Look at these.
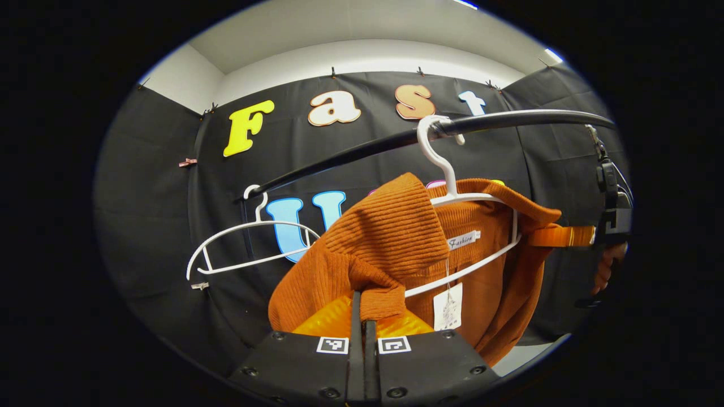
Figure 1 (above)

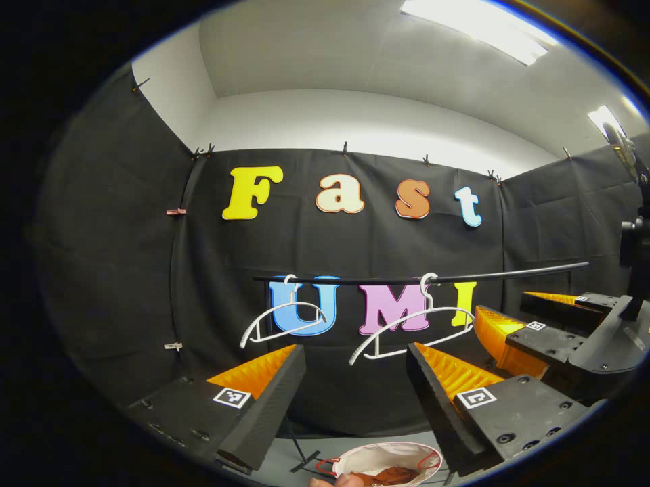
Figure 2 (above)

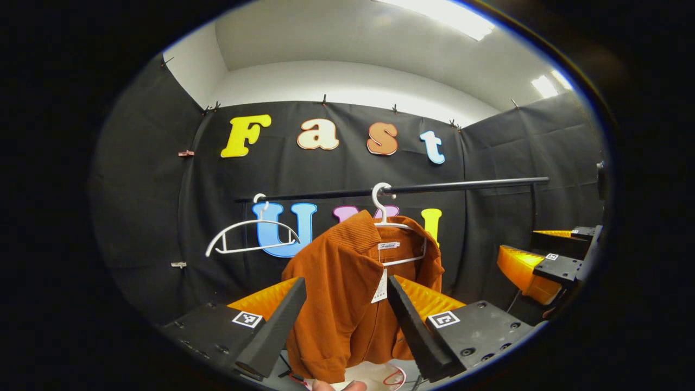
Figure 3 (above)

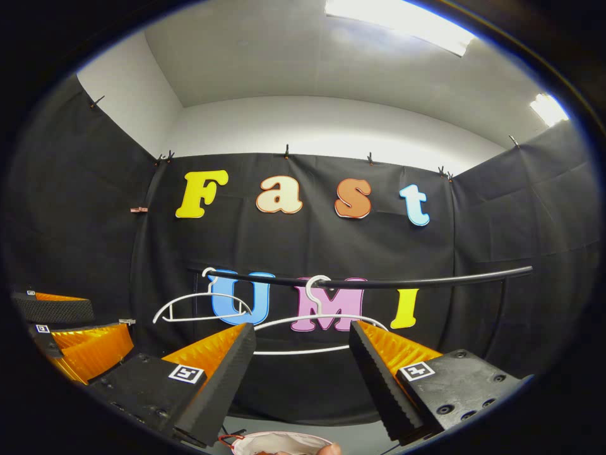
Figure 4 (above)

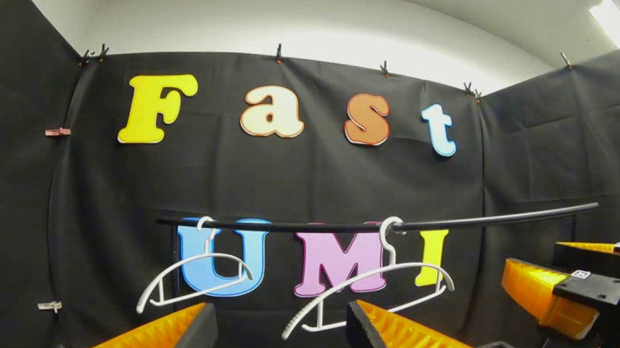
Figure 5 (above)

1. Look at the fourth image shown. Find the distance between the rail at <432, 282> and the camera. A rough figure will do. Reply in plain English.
From the lens, the rail at <432, 282> is about 279 millimetres away.
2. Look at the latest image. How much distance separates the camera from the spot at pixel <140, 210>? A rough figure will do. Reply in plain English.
The spot at pixel <140, 210> has a depth from the camera of 832 millimetres.
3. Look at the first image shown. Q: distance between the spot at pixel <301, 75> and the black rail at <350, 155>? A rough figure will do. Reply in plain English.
In the real scene, the spot at pixel <301, 75> and the black rail at <350, 155> are separated by 1048 millimetres, point to point.
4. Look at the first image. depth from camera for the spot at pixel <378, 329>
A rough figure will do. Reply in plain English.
The distance between the lens and the spot at pixel <378, 329> is 81 millimetres.
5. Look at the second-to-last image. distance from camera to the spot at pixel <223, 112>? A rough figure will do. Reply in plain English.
In camera coordinates, the spot at pixel <223, 112> has a depth of 1619 millimetres.
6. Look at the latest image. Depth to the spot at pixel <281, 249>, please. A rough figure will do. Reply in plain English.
The image puts the spot at pixel <281, 249> at a depth of 942 millimetres.
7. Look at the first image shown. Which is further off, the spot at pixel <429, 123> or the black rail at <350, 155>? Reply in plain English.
Of the spot at pixel <429, 123> and the black rail at <350, 155>, the more remote from the camera is the black rail at <350, 155>.
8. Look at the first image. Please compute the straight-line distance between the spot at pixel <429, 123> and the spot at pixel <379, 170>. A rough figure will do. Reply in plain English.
As the crow flies, the spot at pixel <429, 123> to the spot at pixel <379, 170> is 591 millimetres.
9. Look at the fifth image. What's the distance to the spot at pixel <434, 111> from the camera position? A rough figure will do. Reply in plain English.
The camera sees the spot at pixel <434, 111> at a depth of 1241 millimetres.
